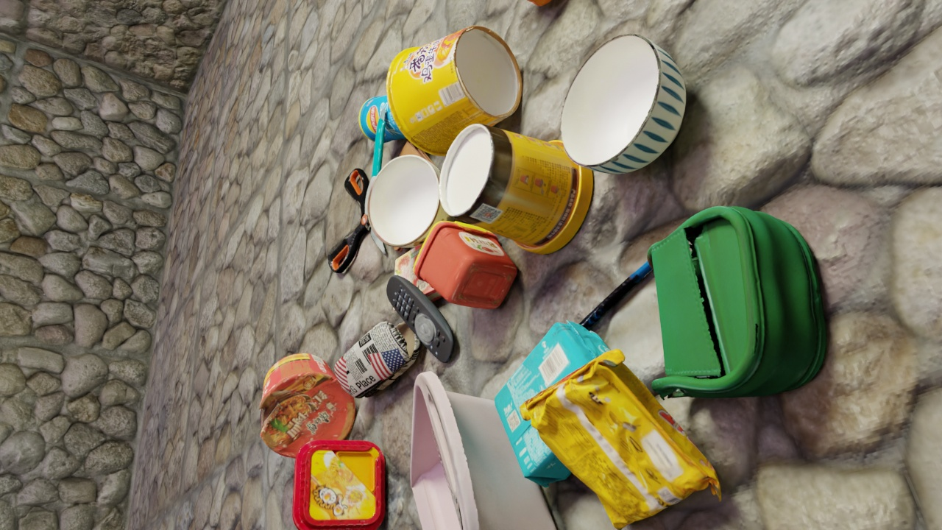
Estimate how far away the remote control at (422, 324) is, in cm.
83.2
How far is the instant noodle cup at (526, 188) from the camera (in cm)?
67.3
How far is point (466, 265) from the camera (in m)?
0.696
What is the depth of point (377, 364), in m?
0.853
